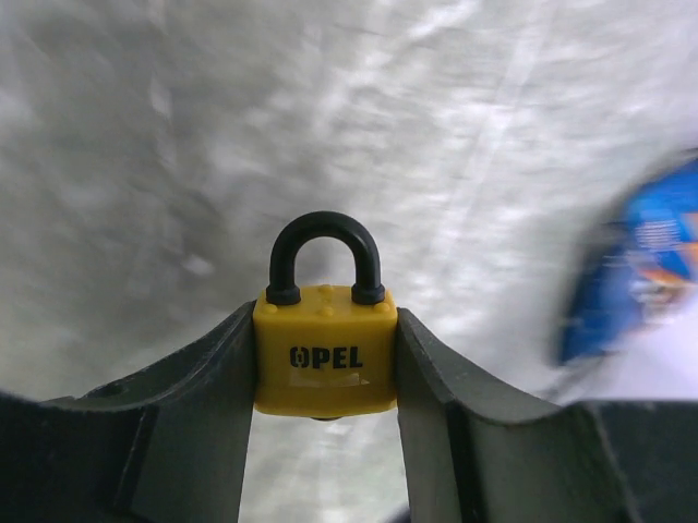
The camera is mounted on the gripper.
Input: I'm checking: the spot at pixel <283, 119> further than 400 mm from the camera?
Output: No.
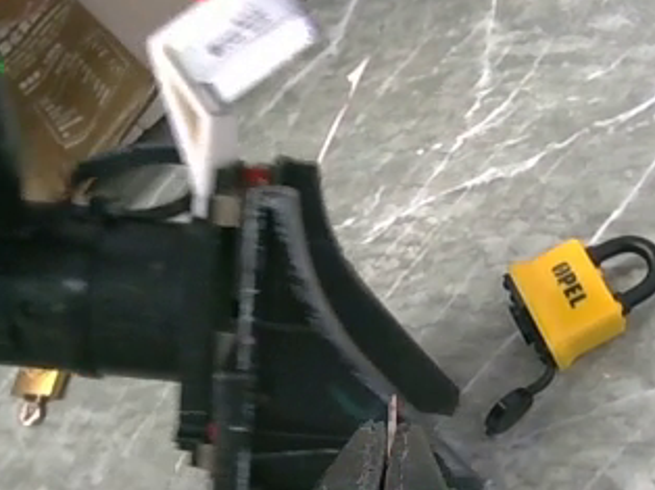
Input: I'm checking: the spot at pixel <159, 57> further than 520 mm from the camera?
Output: No.
